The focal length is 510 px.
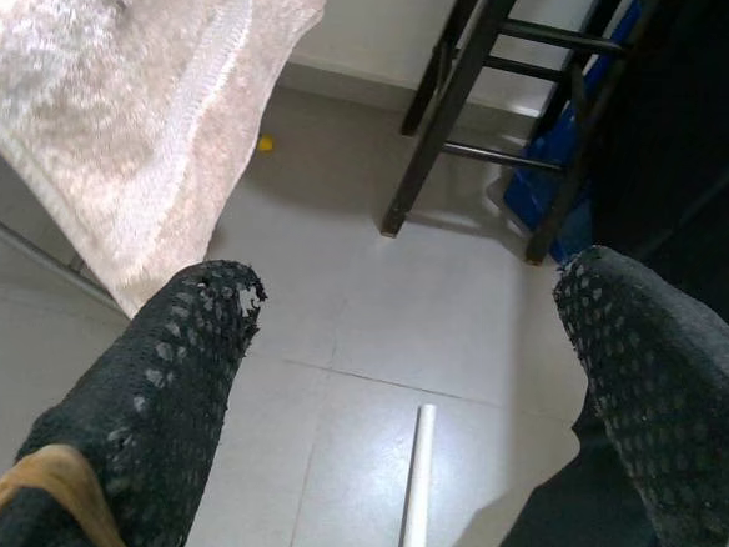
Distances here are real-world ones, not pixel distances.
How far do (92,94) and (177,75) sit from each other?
0.081 m

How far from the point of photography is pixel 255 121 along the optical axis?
41.1 cm

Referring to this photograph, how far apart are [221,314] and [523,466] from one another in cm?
88.7

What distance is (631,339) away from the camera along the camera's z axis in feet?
0.253

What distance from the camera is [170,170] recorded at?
273 millimetres

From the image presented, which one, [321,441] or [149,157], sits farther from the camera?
[321,441]

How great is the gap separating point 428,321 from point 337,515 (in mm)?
365

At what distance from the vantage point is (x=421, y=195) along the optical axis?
1088mm

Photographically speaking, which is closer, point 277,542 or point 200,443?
point 200,443

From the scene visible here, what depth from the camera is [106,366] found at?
0.064 meters

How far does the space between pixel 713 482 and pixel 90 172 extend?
0.223 m

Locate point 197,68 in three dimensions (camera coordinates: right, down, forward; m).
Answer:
(-0.096, -0.118, 0.285)

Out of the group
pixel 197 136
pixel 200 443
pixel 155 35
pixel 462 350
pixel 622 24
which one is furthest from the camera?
pixel 462 350

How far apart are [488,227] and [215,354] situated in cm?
103.5

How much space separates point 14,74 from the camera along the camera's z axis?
0.156m

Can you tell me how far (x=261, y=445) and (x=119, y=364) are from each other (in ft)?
2.668

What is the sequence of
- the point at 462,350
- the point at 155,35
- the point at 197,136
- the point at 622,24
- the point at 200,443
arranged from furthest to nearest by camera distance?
the point at 462,350 > the point at 622,24 > the point at 197,136 > the point at 155,35 > the point at 200,443

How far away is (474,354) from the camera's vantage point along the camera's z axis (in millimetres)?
934

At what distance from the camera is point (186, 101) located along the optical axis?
279 mm

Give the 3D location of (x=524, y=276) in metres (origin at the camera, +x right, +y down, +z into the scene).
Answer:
(0.323, 0.006, 1.024)

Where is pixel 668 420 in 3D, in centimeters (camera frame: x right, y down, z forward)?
(4.1, 2.0, 6.9)

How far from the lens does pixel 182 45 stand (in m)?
0.262

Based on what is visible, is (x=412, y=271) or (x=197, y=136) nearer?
(x=197, y=136)
